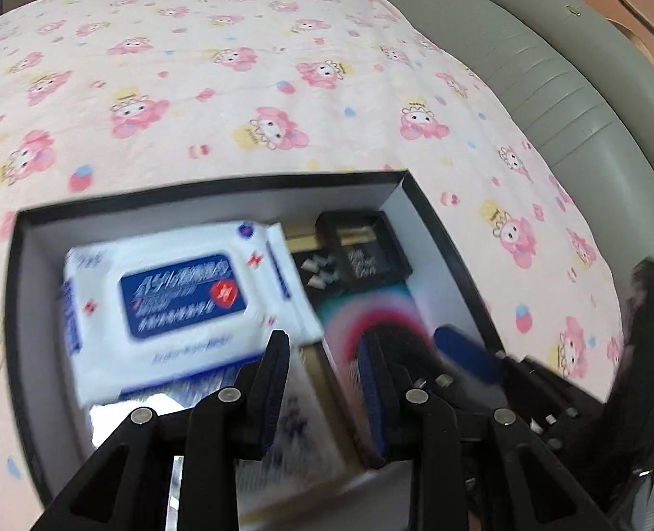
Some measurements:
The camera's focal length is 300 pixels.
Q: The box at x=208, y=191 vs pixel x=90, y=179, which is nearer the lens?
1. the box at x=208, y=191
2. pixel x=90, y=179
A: 1. the box at x=208, y=191
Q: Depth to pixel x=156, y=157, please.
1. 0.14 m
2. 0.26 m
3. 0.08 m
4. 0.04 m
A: 2. 0.26 m
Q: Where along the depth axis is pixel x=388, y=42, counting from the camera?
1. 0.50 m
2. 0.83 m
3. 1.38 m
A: 1. 0.50 m
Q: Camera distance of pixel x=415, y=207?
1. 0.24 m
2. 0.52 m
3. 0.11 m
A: 1. 0.24 m
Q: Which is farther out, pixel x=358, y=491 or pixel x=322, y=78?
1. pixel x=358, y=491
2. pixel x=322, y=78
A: 2. pixel x=322, y=78
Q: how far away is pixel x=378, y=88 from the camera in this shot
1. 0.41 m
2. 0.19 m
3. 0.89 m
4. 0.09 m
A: 1. 0.41 m
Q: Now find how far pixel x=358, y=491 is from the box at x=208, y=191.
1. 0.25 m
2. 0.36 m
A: 1. 0.25 m
